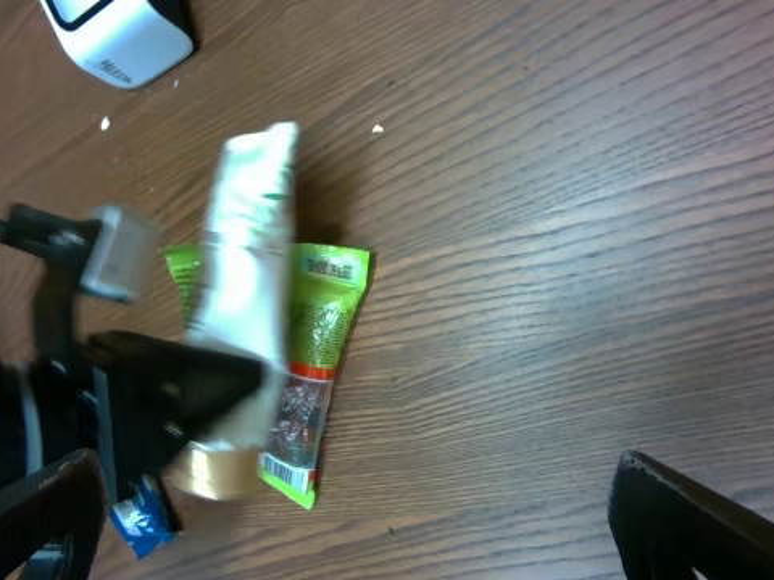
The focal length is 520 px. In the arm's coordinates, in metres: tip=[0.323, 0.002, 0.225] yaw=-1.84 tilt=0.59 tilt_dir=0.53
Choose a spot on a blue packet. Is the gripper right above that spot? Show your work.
Blue packet: pixel (139, 516)
Going straight down, the gripper lands at: (533, 337)
Error right in the picture: about -0.305 m
Error up in the picture: about -0.164 m
Picture right, in the arm's axes = (cos(yaw), sin(yaw)) = (cos(-1.84), sin(-1.84)) = (-0.266, -0.964)
Picture up, in the arm's axes = (-sin(yaw), cos(yaw)) = (0.964, -0.266)
Move = error right * picture right + error up * picture up = -0.305 * (-0.266, -0.964) + (-0.164) * (0.964, -0.266) = (-0.077, 0.338) m
Target = tip + move = (0.323, 0.002) + (-0.077, 0.338) = (0.246, 0.340) m
Distance to move = sqrt((-0.077)^2 + 0.338^2) = 0.347 m
Lined up (within 0.02 m)? 0.347 >= 0.02, so no
